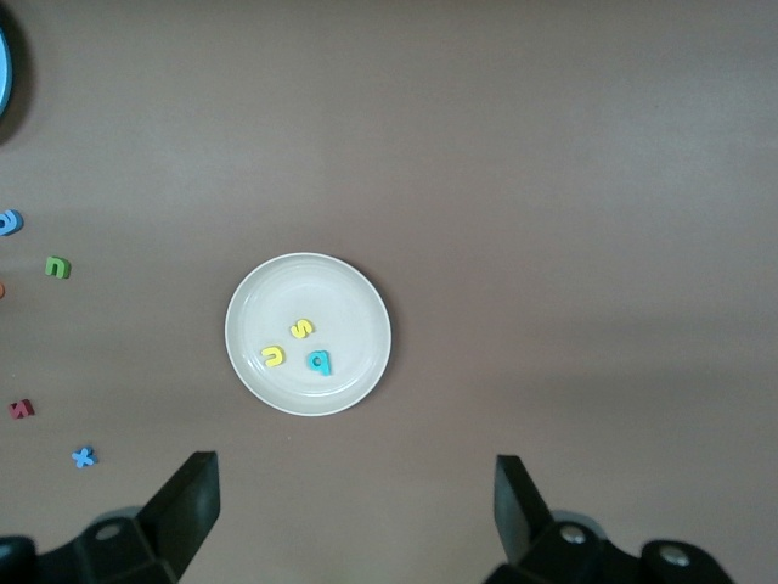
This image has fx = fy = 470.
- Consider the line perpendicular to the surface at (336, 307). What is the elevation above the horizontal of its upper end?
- roughly 88 degrees
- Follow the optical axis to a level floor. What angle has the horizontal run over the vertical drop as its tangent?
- roughly 9 degrees
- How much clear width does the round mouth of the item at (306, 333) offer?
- roughly 19 centimeters
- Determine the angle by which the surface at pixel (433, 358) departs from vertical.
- roughly 90 degrees
